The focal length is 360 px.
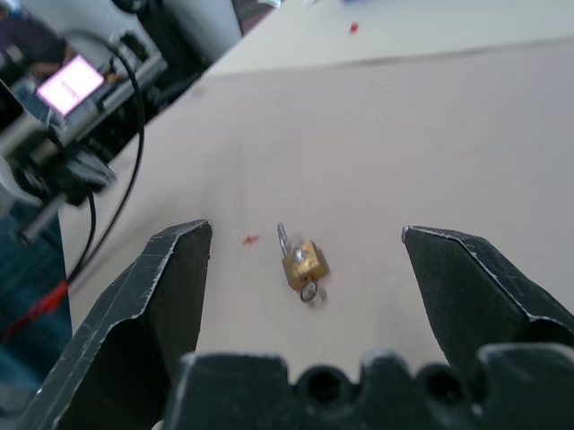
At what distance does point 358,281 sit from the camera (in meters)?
0.18

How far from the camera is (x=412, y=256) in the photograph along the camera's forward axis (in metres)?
0.10

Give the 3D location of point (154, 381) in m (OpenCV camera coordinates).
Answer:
(-0.023, 0.031, 0.065)

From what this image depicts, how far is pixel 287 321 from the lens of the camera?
0.633 feet

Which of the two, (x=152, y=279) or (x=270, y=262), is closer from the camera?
(x=152, y=279)

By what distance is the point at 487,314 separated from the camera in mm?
67

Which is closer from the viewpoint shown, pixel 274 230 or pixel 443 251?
pixel 443 251

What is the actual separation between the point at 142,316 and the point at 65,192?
0.26m

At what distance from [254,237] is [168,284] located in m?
0.19

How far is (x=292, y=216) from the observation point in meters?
0.25

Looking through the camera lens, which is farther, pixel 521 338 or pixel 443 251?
pixel 443 251

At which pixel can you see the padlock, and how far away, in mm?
(302, 259), 207 mm

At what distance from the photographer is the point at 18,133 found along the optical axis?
0.25 metres

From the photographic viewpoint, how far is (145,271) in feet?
0.22

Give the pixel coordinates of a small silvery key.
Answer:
(308, 291)

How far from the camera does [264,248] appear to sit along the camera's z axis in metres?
0.24

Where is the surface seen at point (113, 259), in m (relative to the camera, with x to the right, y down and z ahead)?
(-0.163, 0.043, 0.341)
